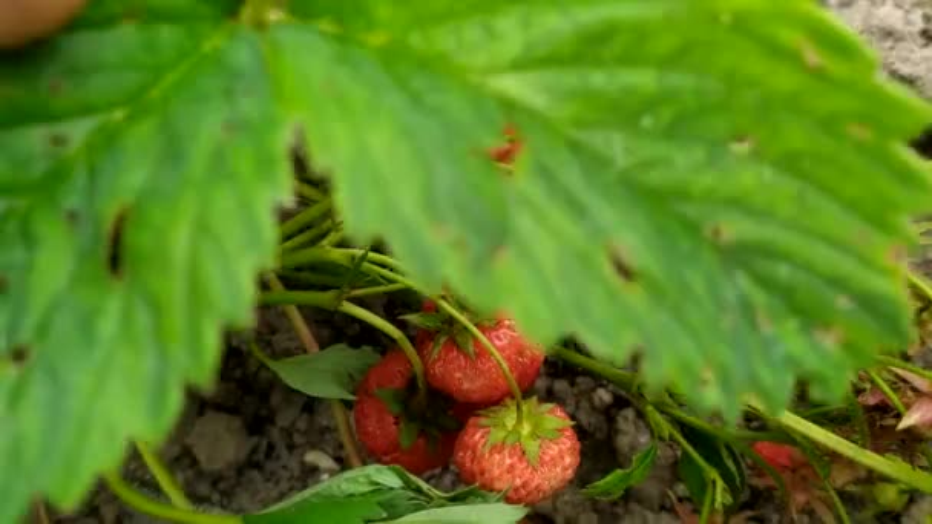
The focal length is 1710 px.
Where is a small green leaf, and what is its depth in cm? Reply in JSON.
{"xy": [362, 486], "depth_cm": 35.2}
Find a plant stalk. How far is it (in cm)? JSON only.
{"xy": [315, 348], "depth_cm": 40.4}
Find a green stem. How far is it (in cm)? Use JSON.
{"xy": [666, 406], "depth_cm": 38.0}
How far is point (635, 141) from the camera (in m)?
0.273
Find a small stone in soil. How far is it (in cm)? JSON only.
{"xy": [218, 442], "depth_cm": 40.7}
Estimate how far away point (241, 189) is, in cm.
26.5
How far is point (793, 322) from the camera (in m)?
0.275
